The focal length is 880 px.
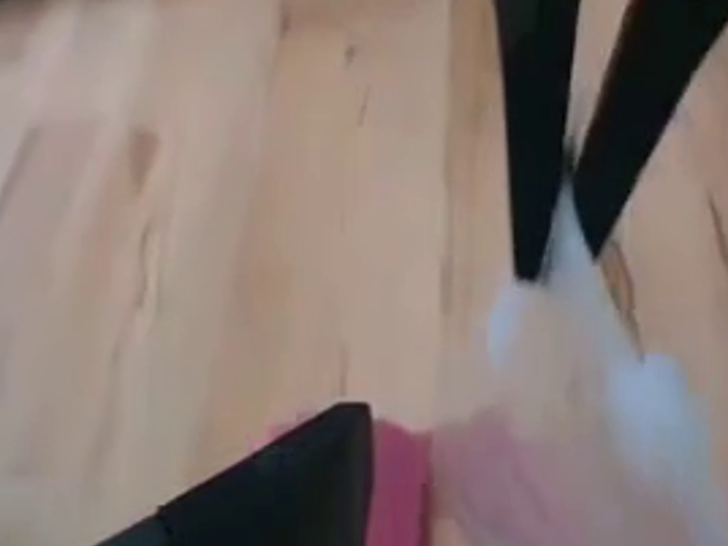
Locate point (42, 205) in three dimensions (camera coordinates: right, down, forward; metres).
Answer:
(-0.145, -0.031, 0.435)

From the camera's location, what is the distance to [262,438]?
31.5cm

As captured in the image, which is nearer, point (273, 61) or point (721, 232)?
point (721, 232)

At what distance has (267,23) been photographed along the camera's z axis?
467 millimetres

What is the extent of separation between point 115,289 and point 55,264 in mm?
38

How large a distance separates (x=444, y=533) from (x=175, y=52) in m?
0.306

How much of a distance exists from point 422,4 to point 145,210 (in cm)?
16.3

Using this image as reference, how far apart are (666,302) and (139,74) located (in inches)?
11.93

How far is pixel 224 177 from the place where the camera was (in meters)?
0.404

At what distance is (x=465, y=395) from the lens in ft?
0.973

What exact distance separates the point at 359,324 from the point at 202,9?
9.56 inches

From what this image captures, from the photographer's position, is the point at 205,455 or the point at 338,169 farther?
the point at 338,169

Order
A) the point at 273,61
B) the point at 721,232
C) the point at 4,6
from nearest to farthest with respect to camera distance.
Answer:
the point at 721,232 → the point at 273,61 → the point at 4,6

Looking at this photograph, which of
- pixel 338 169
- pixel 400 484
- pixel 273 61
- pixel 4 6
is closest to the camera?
pixel 400 484

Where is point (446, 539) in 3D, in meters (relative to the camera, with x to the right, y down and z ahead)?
(0.026, 0.082, 0.268)

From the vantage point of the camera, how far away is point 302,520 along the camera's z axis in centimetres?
7.9

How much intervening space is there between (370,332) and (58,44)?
293 mm

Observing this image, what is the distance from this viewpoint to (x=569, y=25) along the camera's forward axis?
0.127 meters

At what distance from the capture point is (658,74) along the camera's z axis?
126mm

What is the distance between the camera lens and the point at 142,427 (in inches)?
13.20

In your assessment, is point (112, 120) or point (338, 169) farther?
point (112, 120)

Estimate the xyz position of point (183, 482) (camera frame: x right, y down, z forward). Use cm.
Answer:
(-6.0, 7.2, 31.5)

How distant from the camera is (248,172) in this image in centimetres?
40.1
